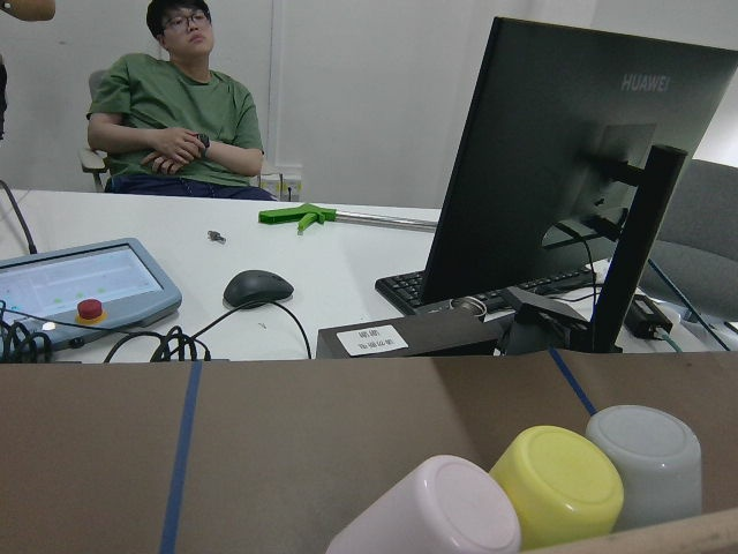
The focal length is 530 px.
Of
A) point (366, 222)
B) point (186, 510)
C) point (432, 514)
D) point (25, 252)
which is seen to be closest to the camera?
point (432, 514)

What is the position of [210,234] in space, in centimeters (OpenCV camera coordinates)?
(-30.0, -7.6, 100.1)

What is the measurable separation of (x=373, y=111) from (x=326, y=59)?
0.298 m

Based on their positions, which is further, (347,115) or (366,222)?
(347,115)

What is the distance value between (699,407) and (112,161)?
1625mm

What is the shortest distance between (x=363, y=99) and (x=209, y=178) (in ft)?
3.106

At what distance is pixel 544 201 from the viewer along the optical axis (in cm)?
64.6

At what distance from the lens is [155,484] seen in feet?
1.350

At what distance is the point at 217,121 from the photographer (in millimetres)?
1758

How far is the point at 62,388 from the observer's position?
48.5 centimetres

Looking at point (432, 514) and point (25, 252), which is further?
point (25, 252)

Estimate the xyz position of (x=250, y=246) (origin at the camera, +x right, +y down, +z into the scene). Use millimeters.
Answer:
(-222, -54, 991)

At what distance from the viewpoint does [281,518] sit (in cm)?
40.0

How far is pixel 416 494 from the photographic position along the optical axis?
0.785 feet

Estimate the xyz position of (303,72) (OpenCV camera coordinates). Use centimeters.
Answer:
(-27.7, -84.7, 222.4)

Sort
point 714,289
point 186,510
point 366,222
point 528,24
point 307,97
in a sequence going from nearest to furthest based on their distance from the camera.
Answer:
point 186,510
point 528,24
point 366,222
point 714,289
point 307,97

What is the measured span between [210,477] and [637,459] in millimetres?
310

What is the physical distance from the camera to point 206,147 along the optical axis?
166.6 cm

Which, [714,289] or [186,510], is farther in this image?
[714,289]

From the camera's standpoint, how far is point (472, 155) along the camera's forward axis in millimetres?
542

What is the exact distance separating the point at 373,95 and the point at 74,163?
1293 mm

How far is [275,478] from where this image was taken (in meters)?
0.430

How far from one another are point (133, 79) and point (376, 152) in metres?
1.126
